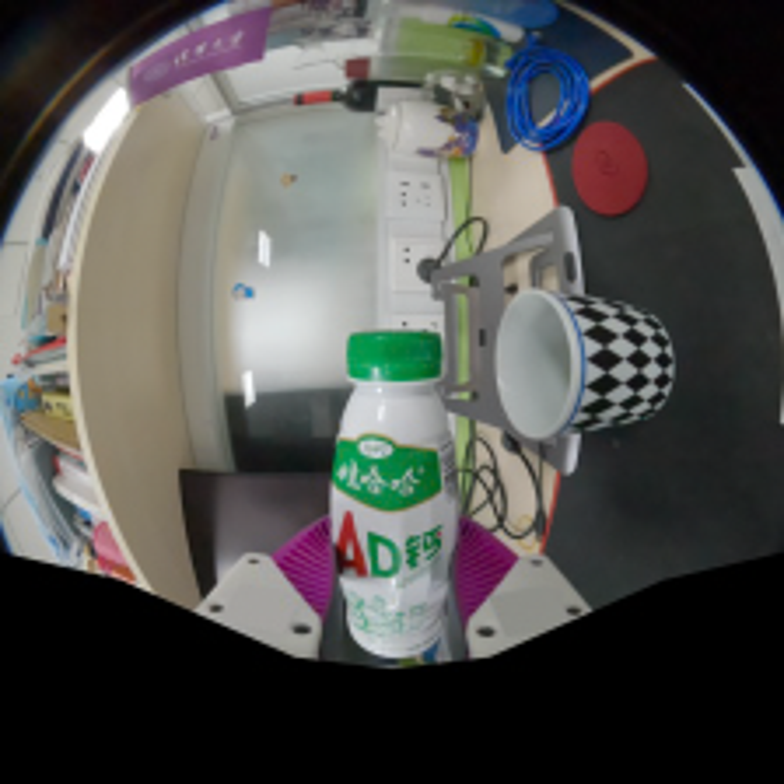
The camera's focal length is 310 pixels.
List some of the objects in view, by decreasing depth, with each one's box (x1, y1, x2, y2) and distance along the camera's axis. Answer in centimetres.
- black power cable: [462, 434, 508, 532], 42.5 cm
- white power strip: [378, 88, 452, 336], 40.3 cm
- black power cable: [416, 217, 490, 284], 39.9 cm
- black power cable: [500, 434, 546, 539], 28.0 cm
- gray laptop stand: [430, 206, 584, 476], 22.0 cm
- black white checkered mug: [497, 290, 676, 441], 16.2 cm

